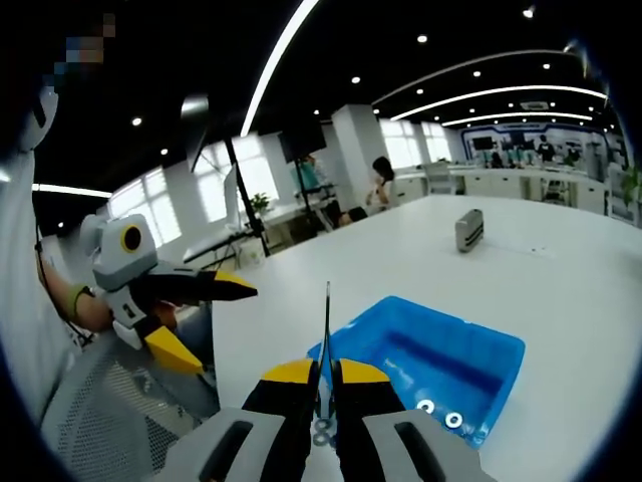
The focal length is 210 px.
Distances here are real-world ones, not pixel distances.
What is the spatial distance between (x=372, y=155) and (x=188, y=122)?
369.2cm

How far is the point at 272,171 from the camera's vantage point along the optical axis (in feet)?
13.347

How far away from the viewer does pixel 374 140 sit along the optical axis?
366.2 centimetres

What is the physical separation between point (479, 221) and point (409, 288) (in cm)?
25.2

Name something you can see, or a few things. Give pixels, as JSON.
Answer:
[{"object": "tweezers", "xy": [328, 321]}]

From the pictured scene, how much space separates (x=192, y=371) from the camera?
0.106 m

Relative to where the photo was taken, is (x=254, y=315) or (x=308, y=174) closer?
(x=254, y=315)

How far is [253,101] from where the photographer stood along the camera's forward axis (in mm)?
2259

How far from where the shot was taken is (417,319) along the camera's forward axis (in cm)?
20.1

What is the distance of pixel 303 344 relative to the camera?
10.69 inches

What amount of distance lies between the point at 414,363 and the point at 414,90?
4.989m

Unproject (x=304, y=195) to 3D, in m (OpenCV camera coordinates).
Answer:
(-0.170, -0.546, 1.817)

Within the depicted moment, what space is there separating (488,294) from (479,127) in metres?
7.301

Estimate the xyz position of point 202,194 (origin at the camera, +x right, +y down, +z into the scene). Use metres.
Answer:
(-2.362, -1.219, 3.511)

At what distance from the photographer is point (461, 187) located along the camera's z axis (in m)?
2.323

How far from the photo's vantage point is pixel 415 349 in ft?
0.661

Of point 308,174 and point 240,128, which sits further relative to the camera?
point 240,128

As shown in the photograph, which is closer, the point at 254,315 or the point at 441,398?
the point at 441,398
